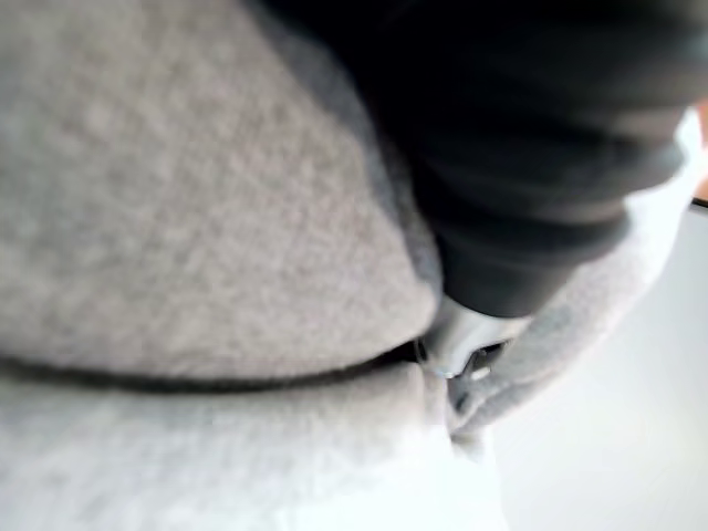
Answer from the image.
The camera sees the grey cloth located at (167, 199) at a depth of 2.1 inches.
The camera sees the spot at (466, 191) at a depth of 2.5 inches.
The camera sees the spot at (393, 191) at a depth of 2.7 inches.
